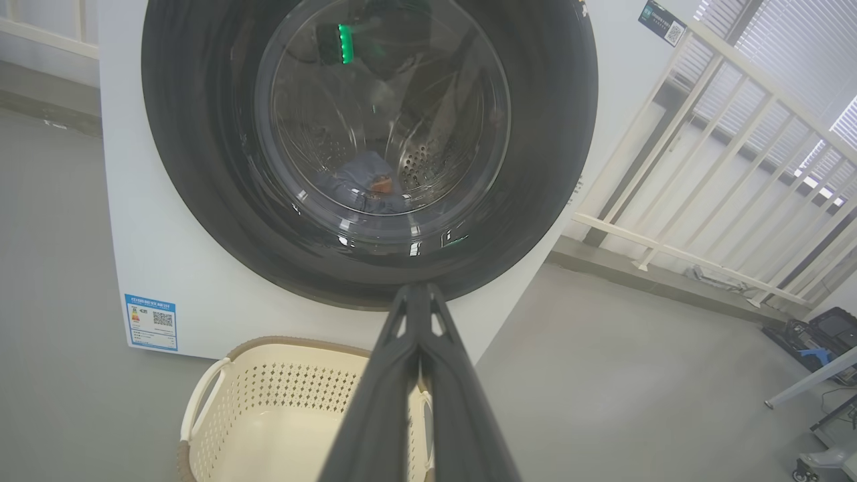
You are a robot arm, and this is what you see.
Input: Looking at the picture, what's the actual width of the blue label sticker at (x=150, y=312) (centimeters)? Roughly is fine.
Output: 6 cm.
Input: Which lies at the greater depth: the blue label sticker at (x=150, y=312) or the white railing at (x=748, y=250)?
Output: The white railing.
